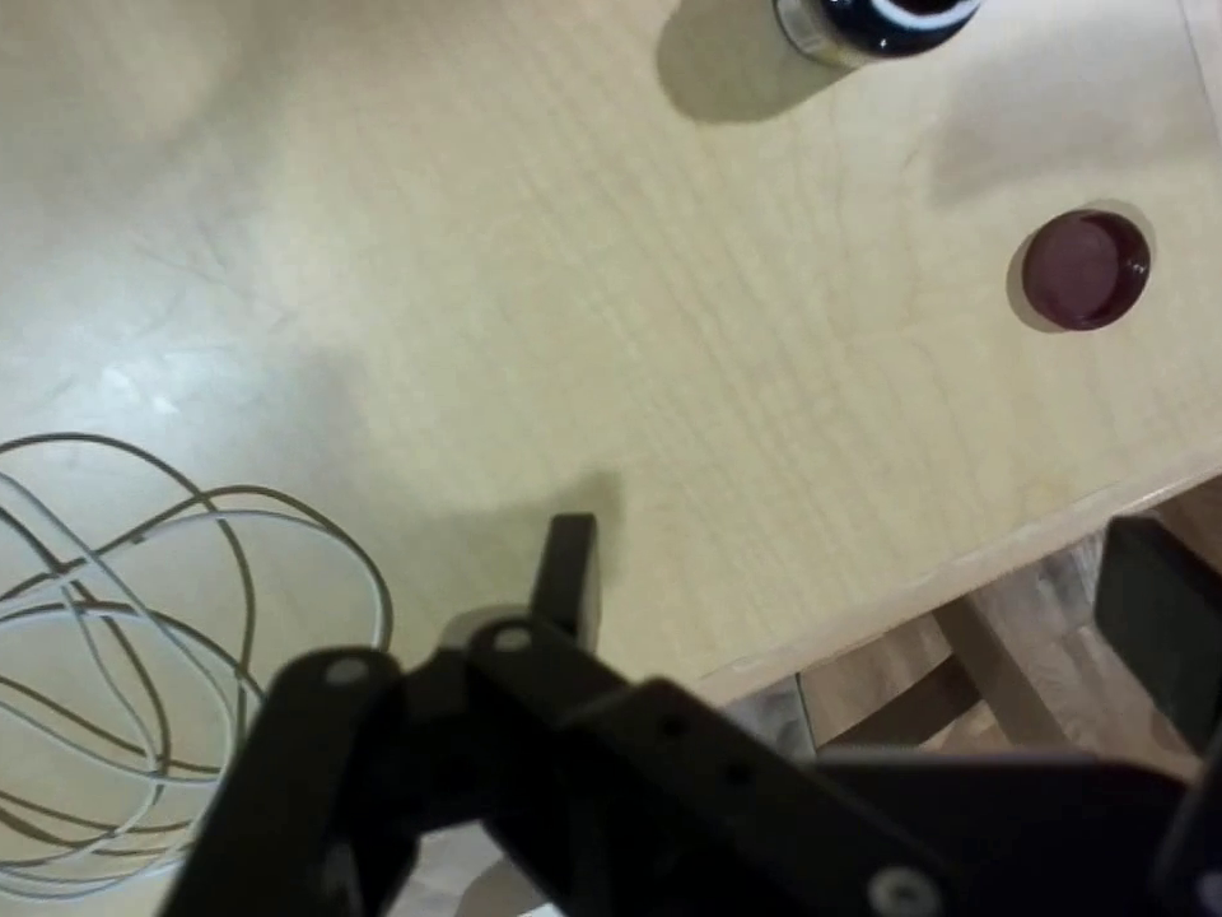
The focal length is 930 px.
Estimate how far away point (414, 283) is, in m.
0.31
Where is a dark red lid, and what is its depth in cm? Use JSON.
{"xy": [1082, 269], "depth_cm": 32.4}
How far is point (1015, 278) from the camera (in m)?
0.33
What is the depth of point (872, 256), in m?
0.32
